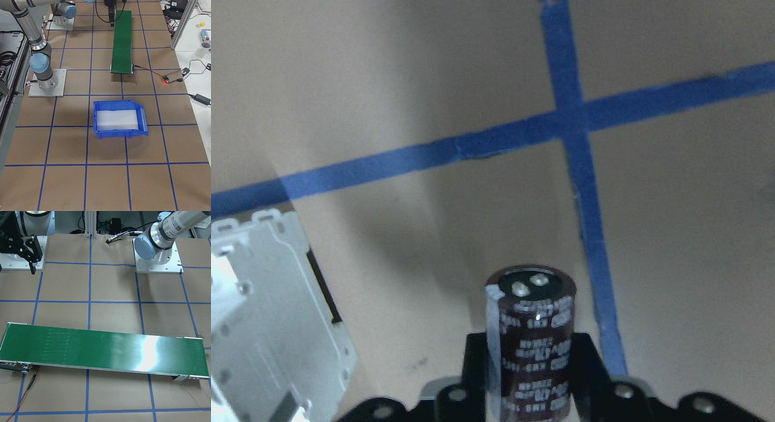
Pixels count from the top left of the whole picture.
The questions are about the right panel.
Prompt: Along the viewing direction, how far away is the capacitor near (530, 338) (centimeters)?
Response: 12.9 cm.

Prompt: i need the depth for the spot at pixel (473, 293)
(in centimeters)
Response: The spot at pixel (473, 293) sits about 17.0 cm away.

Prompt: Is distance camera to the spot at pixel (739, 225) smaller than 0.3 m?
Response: Yep

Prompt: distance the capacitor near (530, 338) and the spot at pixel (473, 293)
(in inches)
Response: approx 1.8 in

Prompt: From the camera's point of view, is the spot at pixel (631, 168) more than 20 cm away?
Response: Nope

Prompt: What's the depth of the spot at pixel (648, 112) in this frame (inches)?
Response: It's 5.8 in away.

